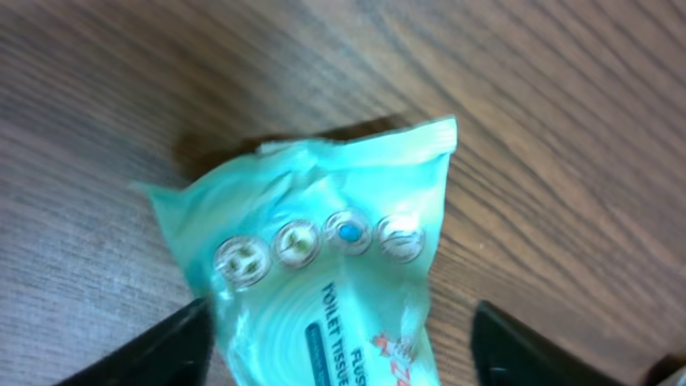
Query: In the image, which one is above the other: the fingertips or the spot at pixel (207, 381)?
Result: The fingertips.
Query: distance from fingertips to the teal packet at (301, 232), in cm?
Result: 2.6 cm.
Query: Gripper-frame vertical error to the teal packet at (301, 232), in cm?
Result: 2.3 cm up.
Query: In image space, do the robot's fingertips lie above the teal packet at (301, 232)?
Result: No.
